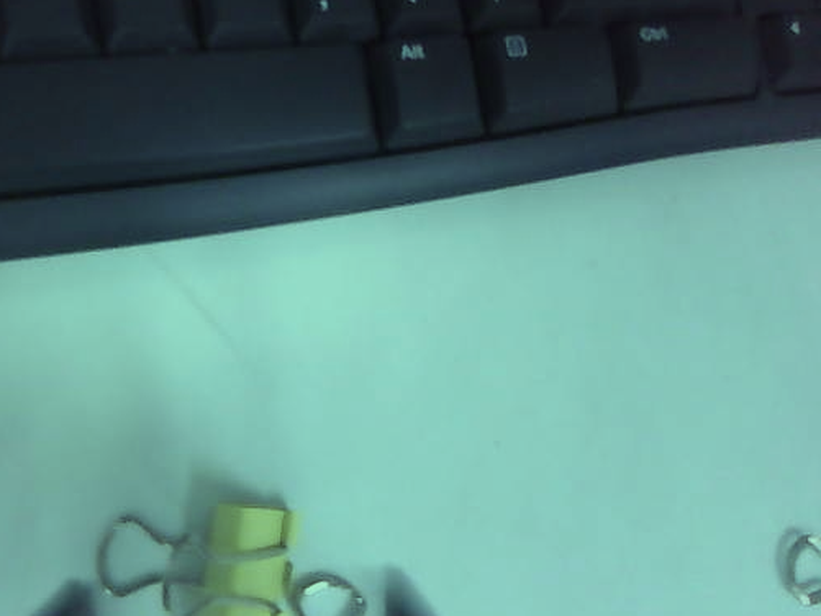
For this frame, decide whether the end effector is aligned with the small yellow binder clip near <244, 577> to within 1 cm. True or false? false
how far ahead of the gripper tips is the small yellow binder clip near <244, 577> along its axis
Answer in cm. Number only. 3.2
